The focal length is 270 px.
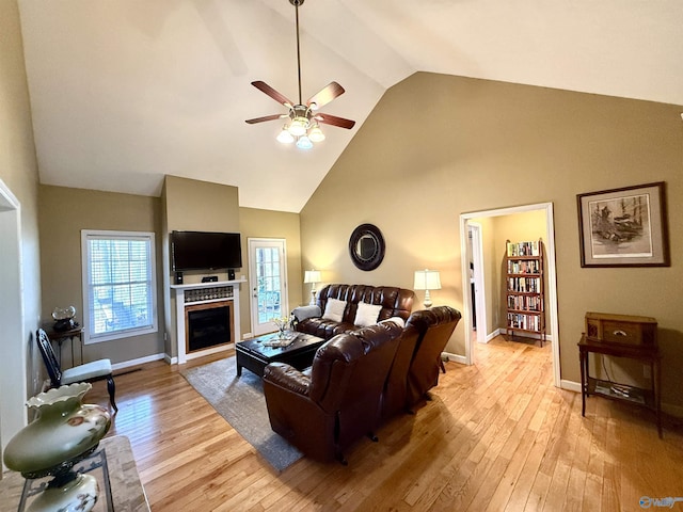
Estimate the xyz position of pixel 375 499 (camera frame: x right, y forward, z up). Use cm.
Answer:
(22, 181, -160)

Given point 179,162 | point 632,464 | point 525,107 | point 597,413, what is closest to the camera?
point 632,464

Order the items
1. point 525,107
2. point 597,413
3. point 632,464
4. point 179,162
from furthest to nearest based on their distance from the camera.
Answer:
1. point 179,162
2. point 525,107
3. point 597,413
4. point 632,464

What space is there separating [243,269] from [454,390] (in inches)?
171

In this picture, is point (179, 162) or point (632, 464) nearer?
point (632, 464)

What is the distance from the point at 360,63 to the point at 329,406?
14.1ft

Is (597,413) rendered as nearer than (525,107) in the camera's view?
Yes

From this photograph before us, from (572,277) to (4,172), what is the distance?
5.18 meters

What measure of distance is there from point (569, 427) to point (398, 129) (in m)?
4.41

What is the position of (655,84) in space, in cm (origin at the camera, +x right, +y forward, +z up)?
(267, 233, 146)

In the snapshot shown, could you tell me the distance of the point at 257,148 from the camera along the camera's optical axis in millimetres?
4664

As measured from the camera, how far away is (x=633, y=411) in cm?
268

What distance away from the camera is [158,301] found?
4.79 m

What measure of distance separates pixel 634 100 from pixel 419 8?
2.29 m

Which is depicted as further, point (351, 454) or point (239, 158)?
point (239, 158)

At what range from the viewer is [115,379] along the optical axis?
3908 mm

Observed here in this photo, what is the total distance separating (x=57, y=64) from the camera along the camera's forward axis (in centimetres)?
275

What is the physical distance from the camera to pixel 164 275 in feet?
15.5

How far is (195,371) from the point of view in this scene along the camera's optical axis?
405cm

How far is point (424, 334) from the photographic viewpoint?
8.38 feet

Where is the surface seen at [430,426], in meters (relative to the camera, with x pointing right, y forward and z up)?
(0.83, 2.57, -1.59)

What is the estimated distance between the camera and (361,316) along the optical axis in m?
4.47

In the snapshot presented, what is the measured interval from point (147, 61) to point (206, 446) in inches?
154
